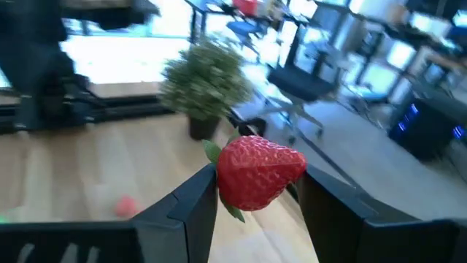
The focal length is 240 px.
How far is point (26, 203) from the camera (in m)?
0.34
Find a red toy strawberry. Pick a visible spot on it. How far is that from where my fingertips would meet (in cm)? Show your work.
Where the fingertips would meet: at (260, 172), depth ~ 10.9 cm
Red toy strawberry: at (259, 172), depth ~ 9.3 cm
Ahead = object depth - fingertip depth = 9.3 - 10.9 = -1.6 cm
Right of the fingertips ~ -0.2 cm
Down from the fingertips ~ -0.3 cm
Total distance = sqrt(ahead**2 + right**2 + down**2) = sqrt((-1.6)**2 + (-0.2)**2 + (-0.3)**2) = 1.6 cm
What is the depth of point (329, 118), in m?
2.77
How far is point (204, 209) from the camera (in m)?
0.07
